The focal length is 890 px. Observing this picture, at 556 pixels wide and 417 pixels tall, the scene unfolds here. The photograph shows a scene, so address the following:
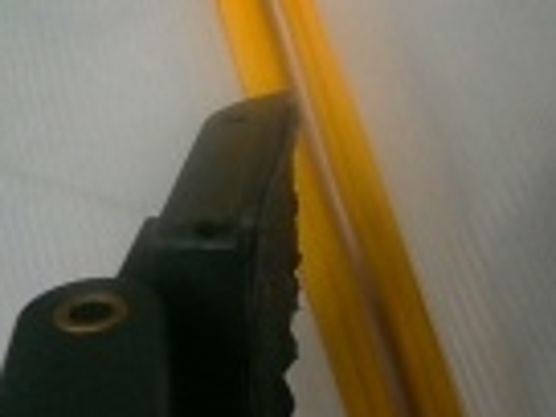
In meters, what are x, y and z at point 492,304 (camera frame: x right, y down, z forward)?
(0.025, 0.011, 0.101)

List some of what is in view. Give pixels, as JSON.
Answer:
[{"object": "yellow zipper", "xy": [300, 112]}]

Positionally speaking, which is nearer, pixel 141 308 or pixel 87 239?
pixel 141 308

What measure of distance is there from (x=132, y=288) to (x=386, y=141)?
5.4 centimetres

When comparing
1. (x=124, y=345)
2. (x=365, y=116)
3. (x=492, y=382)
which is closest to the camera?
(x=124, y=345)

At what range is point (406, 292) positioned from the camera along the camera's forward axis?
102 millimetres

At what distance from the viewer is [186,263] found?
0.074 metres

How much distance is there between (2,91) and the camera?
0.142m

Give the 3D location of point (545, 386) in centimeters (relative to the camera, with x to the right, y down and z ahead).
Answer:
(2.9, 1.9, 9.6)

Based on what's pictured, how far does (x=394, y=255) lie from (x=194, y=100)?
1.88 inches

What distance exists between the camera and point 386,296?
4.03 inches

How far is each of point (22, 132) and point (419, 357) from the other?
0.242 ft

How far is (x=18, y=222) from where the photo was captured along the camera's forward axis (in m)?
0.133

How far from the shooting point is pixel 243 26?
0.460 ft

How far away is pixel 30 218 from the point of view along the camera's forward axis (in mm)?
134

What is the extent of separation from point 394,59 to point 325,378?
0.058m

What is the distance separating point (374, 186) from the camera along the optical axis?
0.367 ft

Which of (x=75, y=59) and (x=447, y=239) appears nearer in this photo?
(x=447, y=239)
